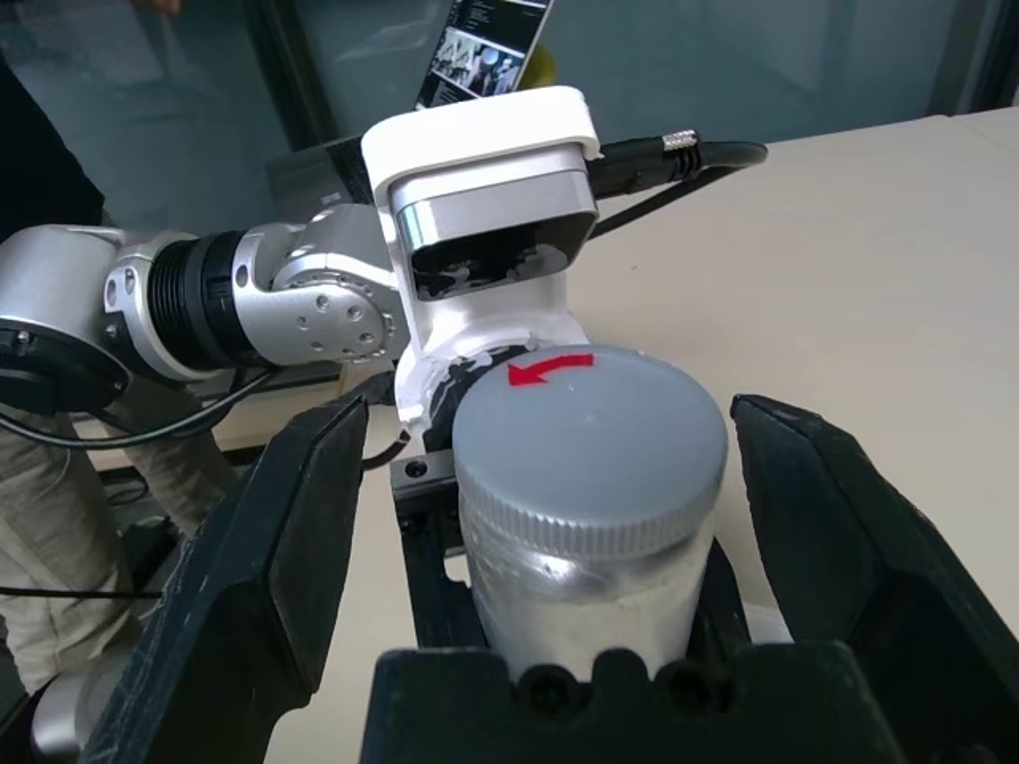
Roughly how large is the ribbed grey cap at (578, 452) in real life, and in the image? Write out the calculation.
True span ≈ 4.6 cm
Endpoints: (454, 452), (726, 452)
Span in pixels = 726 - 454 = 272 px
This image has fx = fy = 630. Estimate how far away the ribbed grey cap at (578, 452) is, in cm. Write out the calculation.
Depth = focal length * true span / span in pixels = 630 * 4.6 / 272 = 10.7 cm
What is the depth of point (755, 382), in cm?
39.4
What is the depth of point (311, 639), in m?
0.086
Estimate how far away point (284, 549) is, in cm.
8.0
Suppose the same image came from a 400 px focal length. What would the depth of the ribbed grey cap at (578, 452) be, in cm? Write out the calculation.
Depth = focal length * true span / span in pixels = 400 * 4.6 / 272 = 6.8 cm
